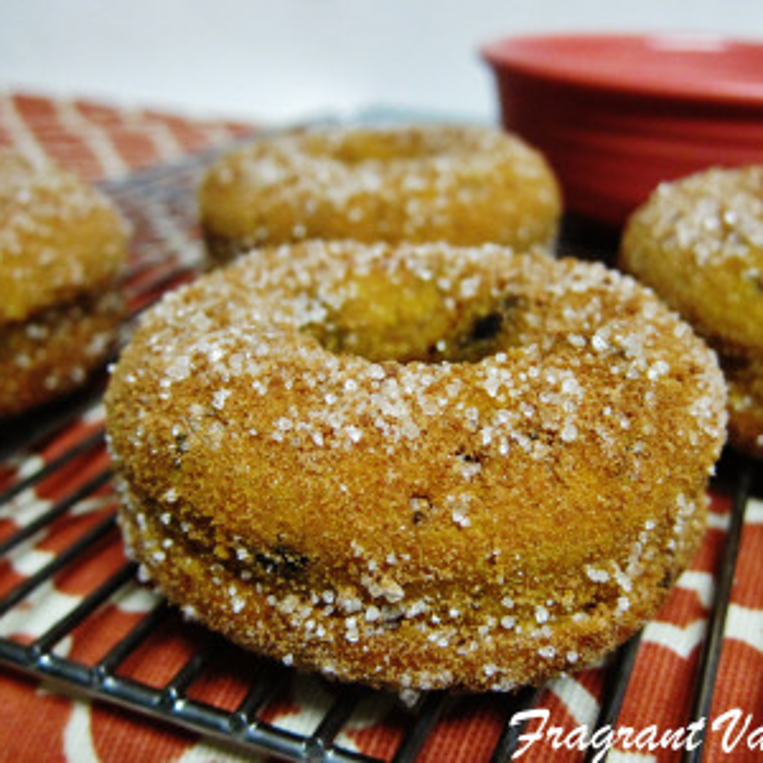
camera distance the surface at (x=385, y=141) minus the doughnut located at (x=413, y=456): 12.7 centimetres
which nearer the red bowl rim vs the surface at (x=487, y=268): the surface at (x=487, y=268)
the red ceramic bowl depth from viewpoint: 29.3 centimetres
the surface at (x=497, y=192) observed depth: 27.9 centimetres
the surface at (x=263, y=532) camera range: 19.2 centimetres
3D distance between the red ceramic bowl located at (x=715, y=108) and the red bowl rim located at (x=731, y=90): 0.5 centimetres
